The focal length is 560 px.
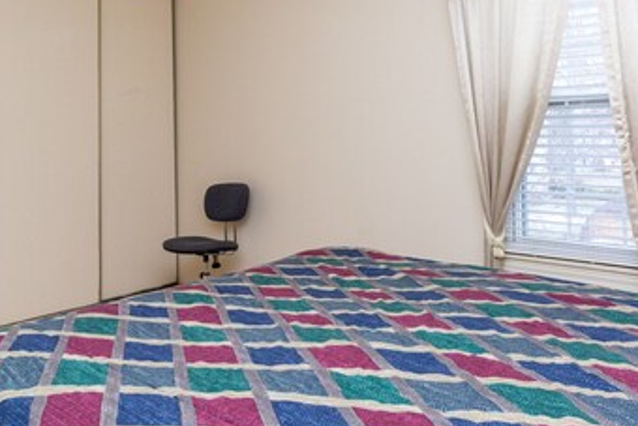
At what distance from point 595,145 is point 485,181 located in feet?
1.84

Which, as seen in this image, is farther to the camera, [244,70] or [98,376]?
[244,70]

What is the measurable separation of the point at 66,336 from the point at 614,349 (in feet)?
4.98

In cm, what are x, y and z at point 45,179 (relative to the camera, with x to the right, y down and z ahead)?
(-205, -25, 401)

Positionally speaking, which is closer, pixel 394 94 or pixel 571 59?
pixel 571 59

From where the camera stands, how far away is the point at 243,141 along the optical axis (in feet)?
14.7

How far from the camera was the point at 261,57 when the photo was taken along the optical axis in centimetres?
427

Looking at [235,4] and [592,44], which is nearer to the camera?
[592,44]

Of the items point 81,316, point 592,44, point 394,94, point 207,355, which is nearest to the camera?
point 207,355

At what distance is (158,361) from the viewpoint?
1.51 m

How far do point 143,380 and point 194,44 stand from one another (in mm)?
3899

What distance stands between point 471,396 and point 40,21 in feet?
12.8

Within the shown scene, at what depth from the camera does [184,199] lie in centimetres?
500

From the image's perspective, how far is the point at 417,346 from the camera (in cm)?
169

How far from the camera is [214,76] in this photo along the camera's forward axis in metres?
4.61

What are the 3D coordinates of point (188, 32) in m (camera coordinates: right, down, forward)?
(-1.16, -1.60, 4.76)

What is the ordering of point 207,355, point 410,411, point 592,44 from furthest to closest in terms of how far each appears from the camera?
point 592,44 > point 207,355 > point 410,411

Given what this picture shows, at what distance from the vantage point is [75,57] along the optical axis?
409cm

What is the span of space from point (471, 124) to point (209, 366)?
2.28 metres

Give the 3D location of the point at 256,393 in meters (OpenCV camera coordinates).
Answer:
(-0.15, 0.41, 1.35)

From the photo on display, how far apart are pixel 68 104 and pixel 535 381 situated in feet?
12.4

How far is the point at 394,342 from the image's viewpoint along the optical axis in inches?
67.4

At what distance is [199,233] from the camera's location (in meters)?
4.89
